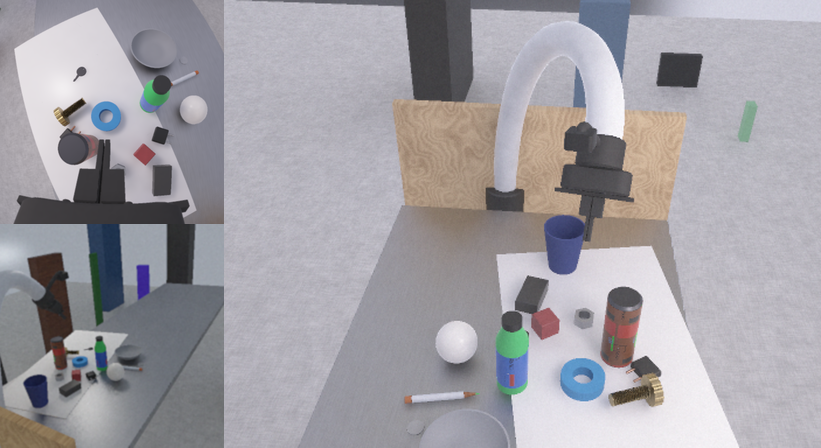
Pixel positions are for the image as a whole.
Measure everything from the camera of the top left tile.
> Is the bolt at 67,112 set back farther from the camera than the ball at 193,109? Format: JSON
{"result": true}
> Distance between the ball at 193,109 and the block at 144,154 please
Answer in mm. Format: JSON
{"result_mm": 143}
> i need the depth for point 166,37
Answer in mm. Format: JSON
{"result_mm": 390}
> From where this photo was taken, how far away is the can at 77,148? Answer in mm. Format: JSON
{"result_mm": 244}
